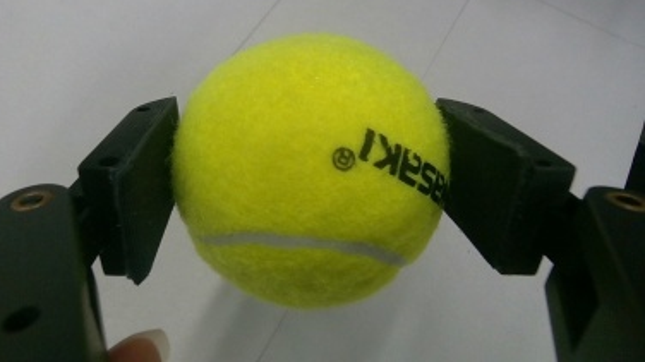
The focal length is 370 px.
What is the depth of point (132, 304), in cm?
15.3
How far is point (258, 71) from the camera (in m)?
0.084
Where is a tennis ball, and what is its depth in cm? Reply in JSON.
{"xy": [309, 151], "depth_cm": 7.8}
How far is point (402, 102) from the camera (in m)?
0.085
